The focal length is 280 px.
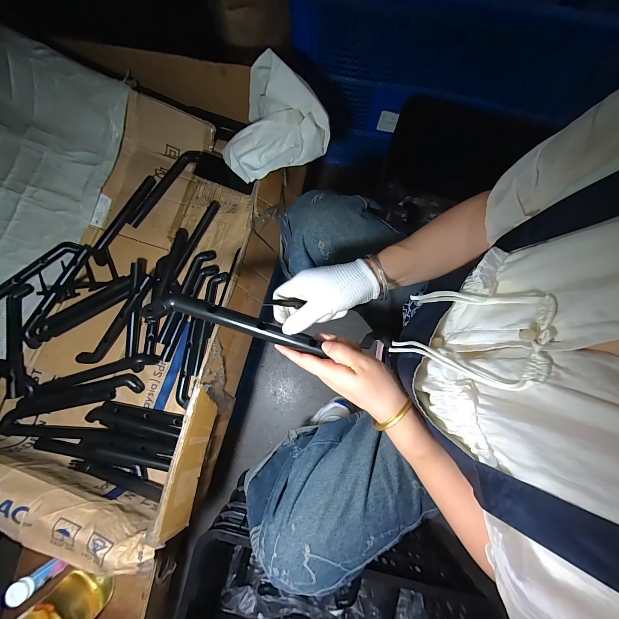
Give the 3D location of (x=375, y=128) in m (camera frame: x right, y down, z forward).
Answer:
(0.195, -0.533, 0.815)

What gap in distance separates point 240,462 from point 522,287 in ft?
2.712

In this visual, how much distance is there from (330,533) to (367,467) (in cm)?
10.0

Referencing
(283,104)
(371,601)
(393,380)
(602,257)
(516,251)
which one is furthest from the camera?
(371,601)

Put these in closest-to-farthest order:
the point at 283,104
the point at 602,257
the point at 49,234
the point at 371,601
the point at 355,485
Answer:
1. the point at 602,257
2. the point at 355,485
3. the point at 283,104
4. the point at 49,234
5. the point at 371,601

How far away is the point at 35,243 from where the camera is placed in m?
0.632

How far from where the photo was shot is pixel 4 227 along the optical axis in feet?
2.014

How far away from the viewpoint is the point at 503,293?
0.777ft

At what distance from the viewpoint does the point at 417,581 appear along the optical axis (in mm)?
478

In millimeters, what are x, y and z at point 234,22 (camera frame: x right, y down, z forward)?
(-204, -784, 756)

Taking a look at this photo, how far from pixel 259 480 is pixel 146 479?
0.229 m

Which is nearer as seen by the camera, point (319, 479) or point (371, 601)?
point (319, 479)

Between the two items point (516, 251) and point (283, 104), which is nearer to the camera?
point (516, 251)

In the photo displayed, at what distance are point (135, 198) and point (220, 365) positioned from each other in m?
0.474

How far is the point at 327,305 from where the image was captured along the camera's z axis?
0.322 m

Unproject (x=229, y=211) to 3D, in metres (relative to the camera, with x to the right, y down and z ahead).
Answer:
(-0.204, -0.251, 0.708)

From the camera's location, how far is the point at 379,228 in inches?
18.03

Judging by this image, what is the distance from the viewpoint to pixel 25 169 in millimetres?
626

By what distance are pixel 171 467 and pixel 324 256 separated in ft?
1.428

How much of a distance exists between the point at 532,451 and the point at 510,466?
0.078ft

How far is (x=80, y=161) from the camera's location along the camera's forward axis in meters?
0.649

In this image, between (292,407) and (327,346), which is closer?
(327,346)

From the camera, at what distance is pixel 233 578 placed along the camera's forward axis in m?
0.707
